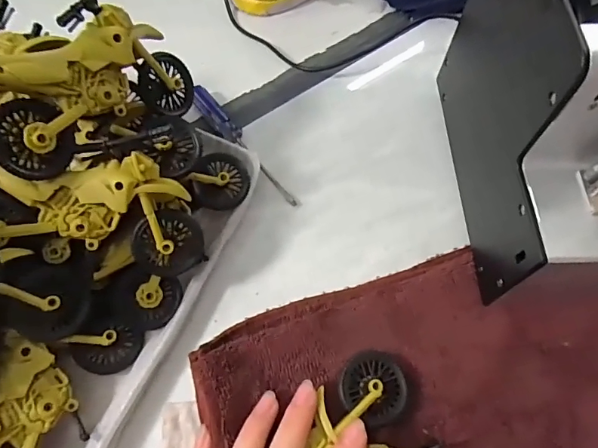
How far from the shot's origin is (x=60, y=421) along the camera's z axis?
238mm

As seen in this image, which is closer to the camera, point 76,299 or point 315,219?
point 76,299

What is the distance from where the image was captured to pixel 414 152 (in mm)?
327

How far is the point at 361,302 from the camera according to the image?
0.901 feet

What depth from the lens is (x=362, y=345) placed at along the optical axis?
0.267 metres

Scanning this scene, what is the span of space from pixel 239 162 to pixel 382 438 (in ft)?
0.619

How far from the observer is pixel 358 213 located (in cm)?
31.1

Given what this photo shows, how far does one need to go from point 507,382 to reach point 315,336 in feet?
0.363

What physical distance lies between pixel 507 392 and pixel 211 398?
0.534 ft

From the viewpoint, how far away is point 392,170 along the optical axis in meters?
0.322

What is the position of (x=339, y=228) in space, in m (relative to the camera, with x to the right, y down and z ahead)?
(0.027, 0.003, 0.309)

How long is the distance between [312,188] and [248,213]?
49 mm

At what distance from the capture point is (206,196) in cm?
28.6

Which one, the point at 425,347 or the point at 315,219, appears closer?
the point at 425,347

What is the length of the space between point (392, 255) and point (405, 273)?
0.017 m

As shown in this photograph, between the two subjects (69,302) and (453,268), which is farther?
(453,268)

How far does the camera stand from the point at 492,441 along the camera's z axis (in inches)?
9.72

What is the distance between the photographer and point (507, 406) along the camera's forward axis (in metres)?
0.252

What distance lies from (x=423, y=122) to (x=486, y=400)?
7.57 inches

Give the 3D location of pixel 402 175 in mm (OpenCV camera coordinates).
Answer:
(72, -34, 320)

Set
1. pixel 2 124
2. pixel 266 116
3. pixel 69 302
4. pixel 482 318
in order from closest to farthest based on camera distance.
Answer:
pixel 2 124, pixel 69 302, pixel 482 318, pixel 266 116

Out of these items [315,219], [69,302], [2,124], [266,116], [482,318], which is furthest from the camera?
[266,116]

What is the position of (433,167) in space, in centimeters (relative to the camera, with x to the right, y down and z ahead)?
(9.5, -4.0, 32.1)
